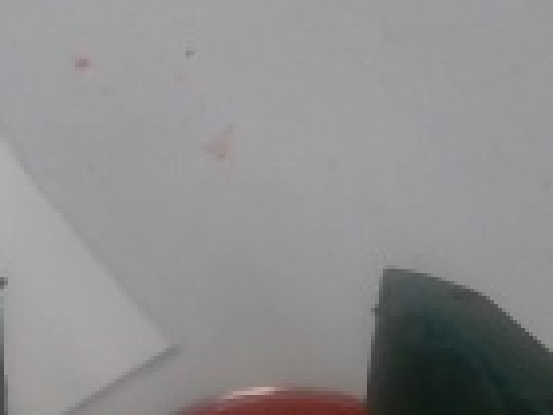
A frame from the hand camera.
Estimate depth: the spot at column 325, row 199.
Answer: Approximately 20.8 cm.
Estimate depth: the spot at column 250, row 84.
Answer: Approximately 22.8 cm.
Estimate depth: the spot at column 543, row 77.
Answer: Approximately 25.1 cm.
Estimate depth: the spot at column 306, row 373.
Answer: Approximately 17.8 cm.
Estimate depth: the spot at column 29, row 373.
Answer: Approximately 16.4 cm.
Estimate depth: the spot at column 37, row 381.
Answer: Approximately 16.3 cm.
